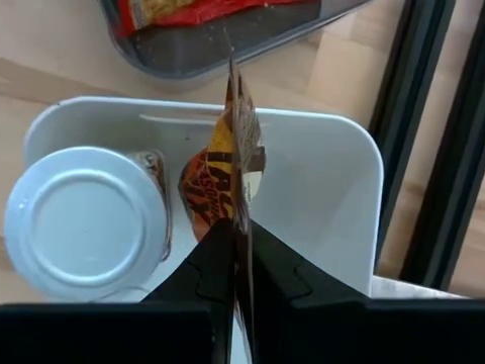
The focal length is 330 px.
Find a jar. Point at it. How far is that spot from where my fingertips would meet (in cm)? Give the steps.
Where the fingertips would meet: pixel (242, 236), depth ≈ 10.9 cm
Jar: pixel (85, 222), depth ≈ 8.9 cm
Ahead = object depth - fingertip depth = 8.9 - 10.9 = -2.0 cm
Right of the fingertips ≈ -4.4 cm
Down from the fingertips ≈ -0.7 cm
Straight-line distance = √(ahead² + right² + down²) = √((-2.0)² + (-4.4)² + (-0.7)²) = 4.9 cm
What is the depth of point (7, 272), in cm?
19.5
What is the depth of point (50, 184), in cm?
8.7
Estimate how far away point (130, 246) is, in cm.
9.0
